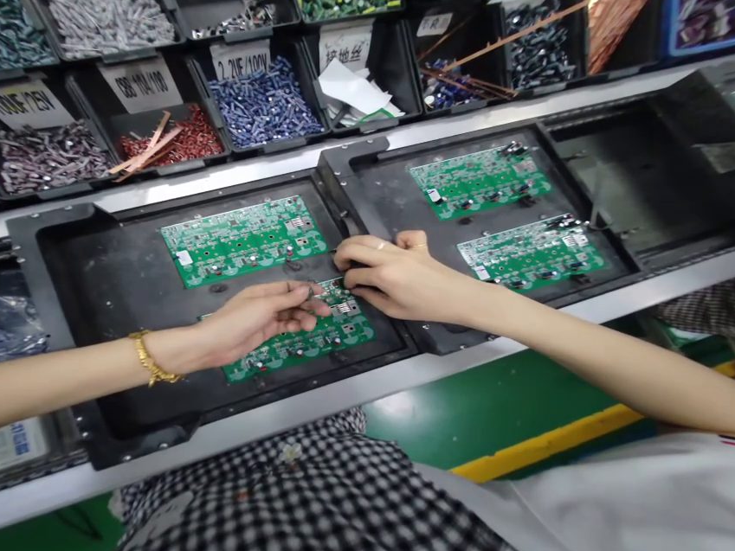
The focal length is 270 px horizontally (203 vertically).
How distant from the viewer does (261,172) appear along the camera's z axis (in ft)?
0.944

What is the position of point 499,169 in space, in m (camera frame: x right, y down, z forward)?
(0.152, -0.174, 0.401)

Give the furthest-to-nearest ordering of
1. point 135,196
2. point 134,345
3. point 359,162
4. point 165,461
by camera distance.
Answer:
point 359,162 → point 135,196 → point 165,461 → point 134,345

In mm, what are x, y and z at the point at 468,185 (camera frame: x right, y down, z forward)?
(112, -144, 381)

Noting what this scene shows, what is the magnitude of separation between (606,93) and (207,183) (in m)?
0.562

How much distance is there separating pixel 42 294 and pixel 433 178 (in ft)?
1.432

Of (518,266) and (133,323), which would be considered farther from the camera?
(518,266)

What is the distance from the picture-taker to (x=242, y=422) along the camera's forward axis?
239 millimetres

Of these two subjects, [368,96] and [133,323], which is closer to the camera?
[133,323]

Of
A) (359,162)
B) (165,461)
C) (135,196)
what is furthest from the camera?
(359,162)

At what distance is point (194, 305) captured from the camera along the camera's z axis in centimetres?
24.2

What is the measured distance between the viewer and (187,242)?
0.830 ft

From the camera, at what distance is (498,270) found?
1.197 ft

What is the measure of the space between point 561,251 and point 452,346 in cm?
22.9

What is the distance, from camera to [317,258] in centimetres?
29.5

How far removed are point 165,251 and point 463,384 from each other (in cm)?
113.8

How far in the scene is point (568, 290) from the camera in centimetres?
38.9

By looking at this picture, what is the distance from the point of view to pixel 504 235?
0.380 metres

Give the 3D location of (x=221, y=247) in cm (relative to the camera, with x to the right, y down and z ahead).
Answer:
(-15.7, -4.0, 26.3)

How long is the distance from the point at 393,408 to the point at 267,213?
108.5cm

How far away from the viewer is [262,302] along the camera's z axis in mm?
196

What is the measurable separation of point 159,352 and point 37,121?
1.195ft

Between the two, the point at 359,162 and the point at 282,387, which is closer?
the point at 282,387
